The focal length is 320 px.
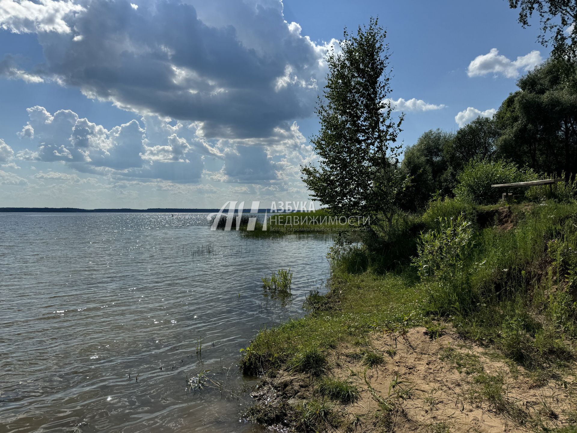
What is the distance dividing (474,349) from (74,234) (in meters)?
58.1

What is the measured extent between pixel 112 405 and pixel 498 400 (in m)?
6.40

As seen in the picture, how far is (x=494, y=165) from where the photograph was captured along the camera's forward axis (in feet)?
57.5

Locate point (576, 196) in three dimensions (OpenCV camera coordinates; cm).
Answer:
(997, -68, 1092)

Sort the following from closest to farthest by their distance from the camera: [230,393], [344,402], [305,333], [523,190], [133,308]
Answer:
[344,402] < [230,393] < [305,333] < [133,308] < [523,190]

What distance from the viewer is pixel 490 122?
1722 inches

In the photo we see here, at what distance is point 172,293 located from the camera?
1347 cm

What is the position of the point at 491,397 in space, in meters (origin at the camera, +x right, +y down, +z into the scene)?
(2.91, 2.60, 4.52)

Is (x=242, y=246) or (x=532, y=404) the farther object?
(x=242, y=246)

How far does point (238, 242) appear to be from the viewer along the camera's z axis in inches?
1299

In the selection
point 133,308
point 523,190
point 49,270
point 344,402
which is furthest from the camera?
point 49,270

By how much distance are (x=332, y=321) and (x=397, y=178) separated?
10790 mm

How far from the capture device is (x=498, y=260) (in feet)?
26.8

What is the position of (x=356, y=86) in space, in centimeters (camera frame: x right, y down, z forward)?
(352, -672, 1630)

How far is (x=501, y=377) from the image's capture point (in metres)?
4.87

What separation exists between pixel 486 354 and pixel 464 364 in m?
0.56

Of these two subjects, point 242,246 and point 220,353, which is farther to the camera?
point 242,246

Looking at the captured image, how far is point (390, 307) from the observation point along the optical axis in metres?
8.69

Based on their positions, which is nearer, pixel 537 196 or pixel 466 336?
pixel 466 336

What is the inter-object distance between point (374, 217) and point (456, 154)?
109 ft

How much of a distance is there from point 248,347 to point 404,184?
12.5 meters

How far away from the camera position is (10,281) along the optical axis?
16344mm

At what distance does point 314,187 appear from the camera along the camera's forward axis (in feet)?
55.2
